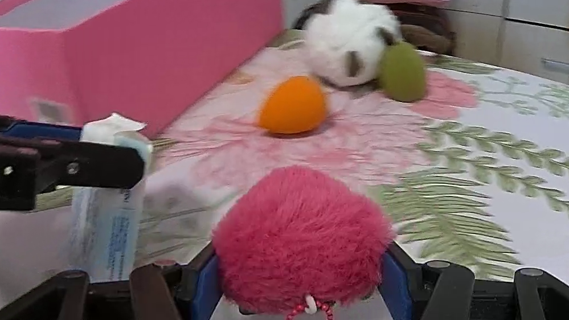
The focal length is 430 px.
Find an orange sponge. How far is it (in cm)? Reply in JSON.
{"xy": [294, 109], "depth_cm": 29.1}
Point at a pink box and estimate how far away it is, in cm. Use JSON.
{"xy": [136, 31], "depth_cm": 26.5}
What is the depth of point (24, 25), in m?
0.355
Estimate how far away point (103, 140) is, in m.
0.177
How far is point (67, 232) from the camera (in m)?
0.230
